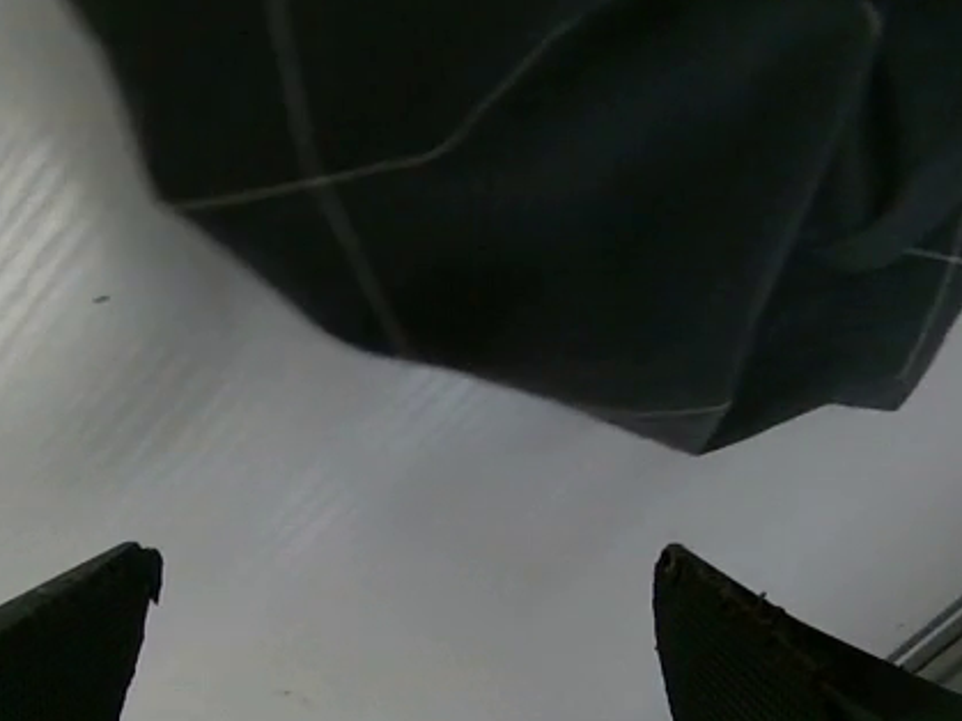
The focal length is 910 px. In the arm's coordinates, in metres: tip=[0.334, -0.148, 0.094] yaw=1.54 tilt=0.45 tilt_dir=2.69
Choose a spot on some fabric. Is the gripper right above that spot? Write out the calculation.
Fabric: pixel (678, 171)
Spot straight below the gripper: (344, 382)
Error right in the image ≈ 0.055 m
Error up in the image ≈ 0.057 m
Image right, in the arm's axes = (cos(yaw), sin(yaw)) = (cos(1.54), sin(1.54)) = (0.031, 1.000)
Image up, in the arm's axes = (-sin(yaw), cos(yaw)) = (-1.000, 0.031)
Move = error right × image right + error up × image up = 0.055 × (0.031, 1.000) + 0.057 × (-1.000, 0.031) = (-0.055, 0.057) m
Target = tip + move = (0.334, -0.148) + (-0.055, 0.057) = (0.279, -0.091) m
Distance to move = √((-0.055)² + 0.057²) = 0.079 m
Lined up (within 0.02 m)? 0.079 ≥ 0.02, so no
